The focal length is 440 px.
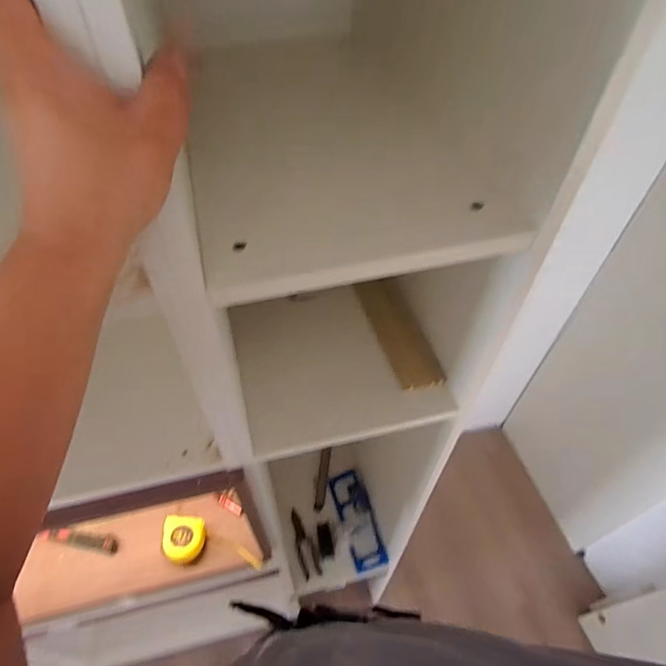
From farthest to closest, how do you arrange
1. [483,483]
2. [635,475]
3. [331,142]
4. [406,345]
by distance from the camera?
[483,483] > [635,475] > [331,142] > [406,345]

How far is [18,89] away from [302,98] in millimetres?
608

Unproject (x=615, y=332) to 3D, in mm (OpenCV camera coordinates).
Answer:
(975, 3, 1590)

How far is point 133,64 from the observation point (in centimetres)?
22.3

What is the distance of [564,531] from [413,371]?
1.556 m

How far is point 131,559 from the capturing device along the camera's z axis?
2.904ft

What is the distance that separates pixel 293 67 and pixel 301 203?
20.2 centimetres

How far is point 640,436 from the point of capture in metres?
1.517

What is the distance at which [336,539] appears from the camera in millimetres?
1253

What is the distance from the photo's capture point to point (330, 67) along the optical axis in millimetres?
725

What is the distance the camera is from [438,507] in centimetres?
196.5

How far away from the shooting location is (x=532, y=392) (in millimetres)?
1909

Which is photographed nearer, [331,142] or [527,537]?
[331,142]

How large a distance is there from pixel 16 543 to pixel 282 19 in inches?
29.49

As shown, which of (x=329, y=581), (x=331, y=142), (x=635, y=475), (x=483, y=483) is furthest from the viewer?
(x=483, y=483)

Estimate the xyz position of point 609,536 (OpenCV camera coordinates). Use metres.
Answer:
(0.976, 0.726, 1.575)

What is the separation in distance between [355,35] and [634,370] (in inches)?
55.86

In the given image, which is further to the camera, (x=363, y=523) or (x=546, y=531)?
(x=546, y=531)

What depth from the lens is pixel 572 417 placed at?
177.2cm

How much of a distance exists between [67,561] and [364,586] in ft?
3.909

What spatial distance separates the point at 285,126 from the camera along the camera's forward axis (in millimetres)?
747

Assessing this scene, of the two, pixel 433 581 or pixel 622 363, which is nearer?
pixel 622 363

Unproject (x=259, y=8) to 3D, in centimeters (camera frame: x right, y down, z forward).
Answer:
(-11.2, -47.4, 67.2)
